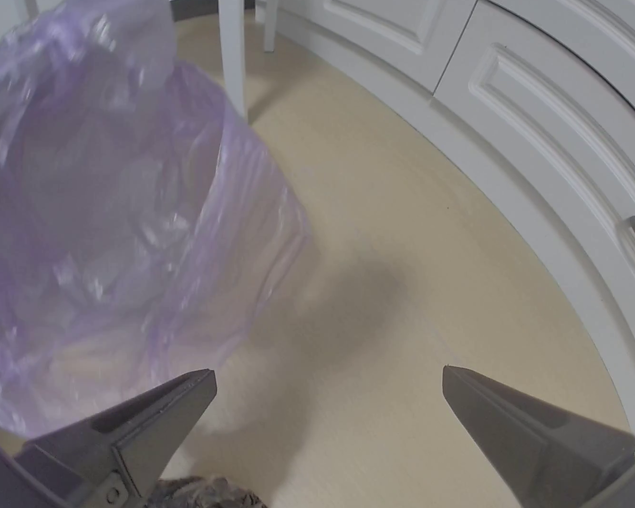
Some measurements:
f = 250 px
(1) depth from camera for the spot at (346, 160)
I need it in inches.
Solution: 14.3 inches
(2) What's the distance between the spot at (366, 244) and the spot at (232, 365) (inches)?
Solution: 7.9 inches
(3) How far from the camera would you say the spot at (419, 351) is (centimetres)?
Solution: 24.4 centimetres
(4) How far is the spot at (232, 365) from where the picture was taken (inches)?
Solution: 8.5 inches
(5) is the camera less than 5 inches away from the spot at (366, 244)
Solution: no
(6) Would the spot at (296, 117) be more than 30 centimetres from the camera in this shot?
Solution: yes
